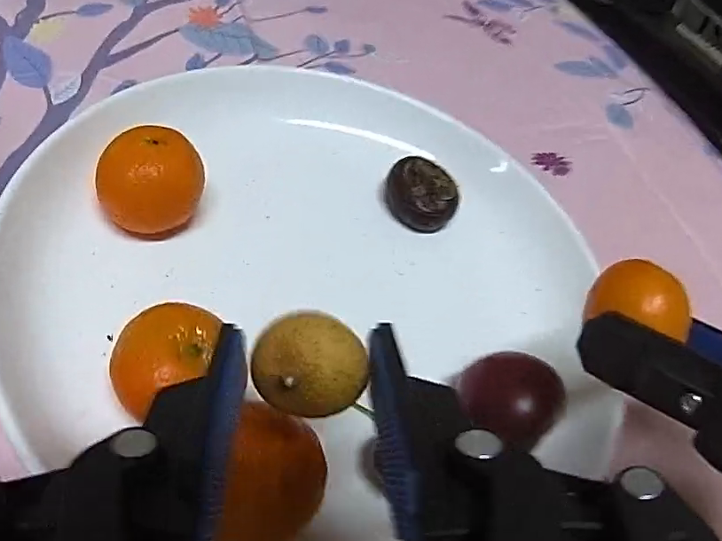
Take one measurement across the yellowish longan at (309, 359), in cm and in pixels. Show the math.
True span ≈ 2.6 cm
Opposite edges: (309, 310), (309, 418)
Apparent span = 418 - 310 = 108 px
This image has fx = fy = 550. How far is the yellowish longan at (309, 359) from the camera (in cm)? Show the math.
Distance = focal length × true span / apparent span = 550 × 2.6 / 108 = 13.2 cm
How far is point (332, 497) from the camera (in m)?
0.16
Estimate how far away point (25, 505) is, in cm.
6.8
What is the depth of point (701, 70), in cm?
82.1
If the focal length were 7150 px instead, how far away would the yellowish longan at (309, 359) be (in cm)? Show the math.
Distance = focal length × true span / apparent span = 7150 × 2.6 / 108 = 172.1 cm
